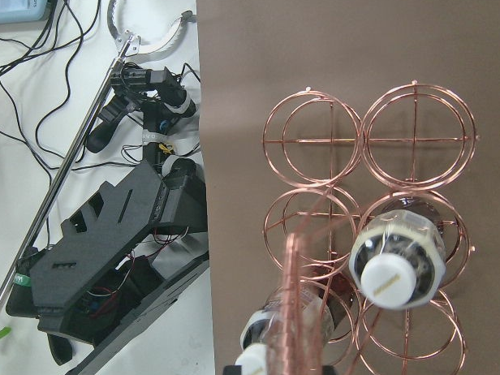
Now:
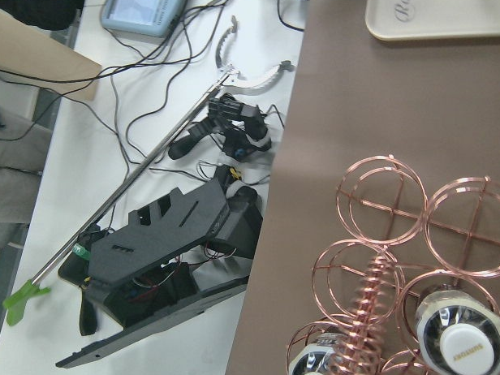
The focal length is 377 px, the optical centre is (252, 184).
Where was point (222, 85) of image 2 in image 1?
[125, 56]
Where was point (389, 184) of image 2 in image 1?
[322, 113]
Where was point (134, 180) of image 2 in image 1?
[59, 187]
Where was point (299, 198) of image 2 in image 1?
[237, 155]
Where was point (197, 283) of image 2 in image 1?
[160, 273]
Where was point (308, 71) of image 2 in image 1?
[209, 16]
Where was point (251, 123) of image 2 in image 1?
[165, 90]
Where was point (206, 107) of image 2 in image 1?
[111, 85]
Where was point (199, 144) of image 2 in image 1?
[119, 128]
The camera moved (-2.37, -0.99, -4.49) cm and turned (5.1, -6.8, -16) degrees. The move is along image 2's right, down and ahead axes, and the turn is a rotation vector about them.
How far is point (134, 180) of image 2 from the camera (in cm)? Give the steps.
In image 1: (59, 187)
Lens distortion: small
With the camera's turn undone = (59, 187) rotated by (-5.1, 6.8, 16) degrees = (114, 175)
Shift in x = 114 − 134 = -20 px
Pixels from centre = 114 − 252 = -138 px
Depth = (focal length × move right − pixels from centre × move ahead) ÷ shift = (377 × (-2.37) − (-138) × (-4.49)) ÷ (-20) = (-893.49 − 619.62) ÷ (-20) = -1513.11 ÷ (-20) = 75.7 cm
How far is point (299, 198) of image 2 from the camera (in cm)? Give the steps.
In image 1: (237, 155)
Lens distortion: small
With the camera's turn undone = (237, 155) rotated by (-5.1, 6.8, 16) degrees = (285, 191)
Shift in x = 285 − 299 = -14 px
Pixels from centre = 285 − 252 = 33 px
Depth = (focal length × move right − pixels from centre × move ahead) ÷ shift = (377 × (-2.37) − 33 × (-4.49)) ÷ (-14) = (-893.49 − (-148.17)) ÷ (-14) = -745.32 ÷ (-14) = 53.2 cm
